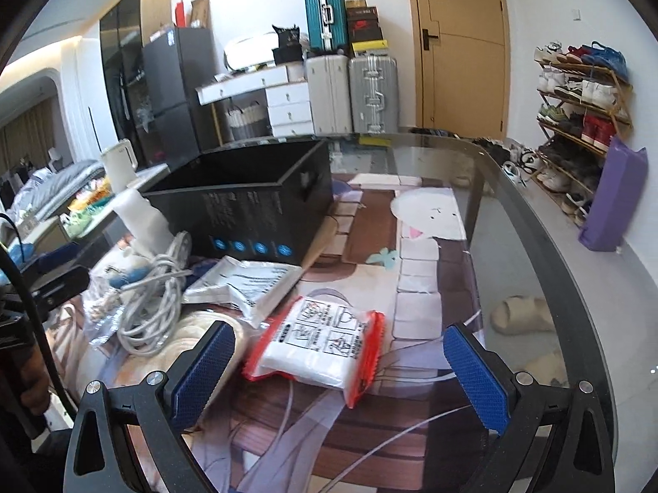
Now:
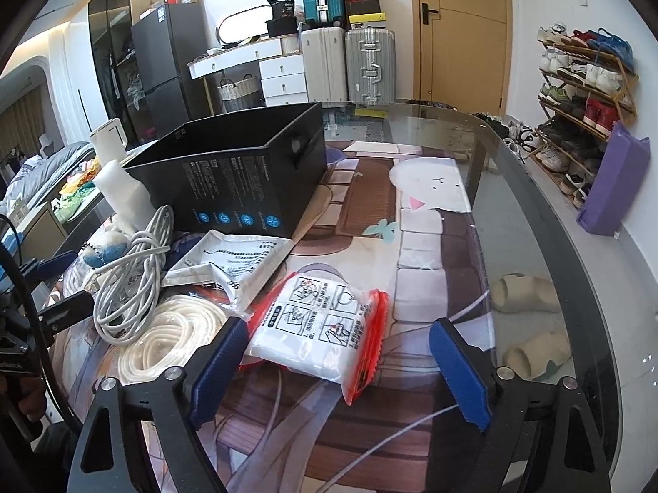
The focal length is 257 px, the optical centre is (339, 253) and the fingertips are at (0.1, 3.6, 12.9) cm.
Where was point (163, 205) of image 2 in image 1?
[181, 232]
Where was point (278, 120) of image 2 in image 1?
[288, 157]
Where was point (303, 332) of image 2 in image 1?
[310, 346]
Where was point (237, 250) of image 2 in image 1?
[251, 275]
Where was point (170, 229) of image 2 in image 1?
[187, 254]
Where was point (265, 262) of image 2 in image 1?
[278, 286]
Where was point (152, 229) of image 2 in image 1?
[174, 254]
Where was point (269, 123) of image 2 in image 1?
[280, 160]
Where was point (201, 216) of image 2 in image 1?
[218, 243]
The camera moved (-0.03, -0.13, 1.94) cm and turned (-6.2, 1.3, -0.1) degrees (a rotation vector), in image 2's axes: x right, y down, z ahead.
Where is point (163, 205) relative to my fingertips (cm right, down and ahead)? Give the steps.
Same point in image 1: (181, 232)
Lens distortion: too large to triangulate
Depth: about 18.5 cm
Right of the camera: about -15.7 cm
Down from the camera: about -4.3 cm
Offset = (right, down, depth) - fingertips = (-15.7, -4.3, 18.5) - (0.1, 3.6, 12.9) = (-15.8, -7.9, 5.6) cm
Between the fingers? no
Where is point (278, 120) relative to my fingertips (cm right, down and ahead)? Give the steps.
Same point in image 1: (288, 157)
Lens distortion: too large to triangulate
Depth: about 22.7 cm
Right of the camera: about -6.1 cm
Down from the camera: about -13.4 cm
Offset = (right, down, depth) - fingertips = (-6.1, -13.4, 22.7) - (0.1, 3.6, 12.9) = (-6.2, -17.0, 9.8) cm
Between the fingers? no
